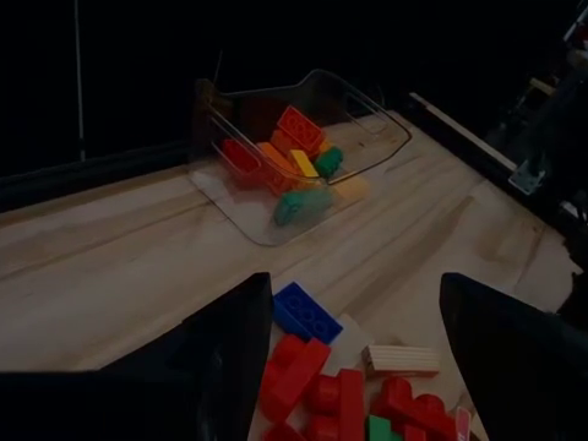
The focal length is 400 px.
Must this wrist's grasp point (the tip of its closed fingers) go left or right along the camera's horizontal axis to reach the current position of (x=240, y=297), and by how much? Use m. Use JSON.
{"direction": "left", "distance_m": 0.030}

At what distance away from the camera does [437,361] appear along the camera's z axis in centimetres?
37.4

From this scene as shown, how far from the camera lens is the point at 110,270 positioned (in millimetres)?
349

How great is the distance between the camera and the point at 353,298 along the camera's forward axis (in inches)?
16.60

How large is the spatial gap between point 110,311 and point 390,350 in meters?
0.243

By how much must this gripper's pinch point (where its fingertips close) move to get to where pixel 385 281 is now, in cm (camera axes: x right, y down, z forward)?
(8.9, 5.1, 35.1)

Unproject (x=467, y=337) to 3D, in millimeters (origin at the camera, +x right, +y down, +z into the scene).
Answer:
(40, 27, 87)

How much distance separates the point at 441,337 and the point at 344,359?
0.130 metres

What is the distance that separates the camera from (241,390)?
0.266 feet

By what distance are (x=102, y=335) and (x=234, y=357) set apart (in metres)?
0.274

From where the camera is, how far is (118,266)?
0.353m

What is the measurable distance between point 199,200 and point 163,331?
16.6cm

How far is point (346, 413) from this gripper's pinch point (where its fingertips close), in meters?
0.220

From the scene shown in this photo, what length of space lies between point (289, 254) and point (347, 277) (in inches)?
2.75

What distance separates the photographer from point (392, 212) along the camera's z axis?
573mm

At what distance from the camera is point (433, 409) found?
0.319m

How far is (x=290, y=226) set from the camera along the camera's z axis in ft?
1.502

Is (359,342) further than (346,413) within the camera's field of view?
Yes

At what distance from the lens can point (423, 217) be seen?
1.951 feet

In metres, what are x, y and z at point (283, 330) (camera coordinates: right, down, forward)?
(-0.009, 0.099, 0.358)

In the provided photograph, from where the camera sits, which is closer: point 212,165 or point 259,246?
point 259,246

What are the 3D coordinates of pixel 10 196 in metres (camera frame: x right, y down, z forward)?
(-0.237, -0.020, 0.349)

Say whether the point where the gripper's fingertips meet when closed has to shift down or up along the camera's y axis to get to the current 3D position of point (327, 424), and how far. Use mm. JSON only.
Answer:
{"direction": "down", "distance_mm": 128}

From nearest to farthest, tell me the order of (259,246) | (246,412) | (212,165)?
(246,412) → (259,246) → (212,165)

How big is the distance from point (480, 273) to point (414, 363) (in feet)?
0.785

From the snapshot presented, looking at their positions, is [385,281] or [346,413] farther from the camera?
[385,281]

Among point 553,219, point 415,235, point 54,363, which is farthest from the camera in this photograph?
point 553,219
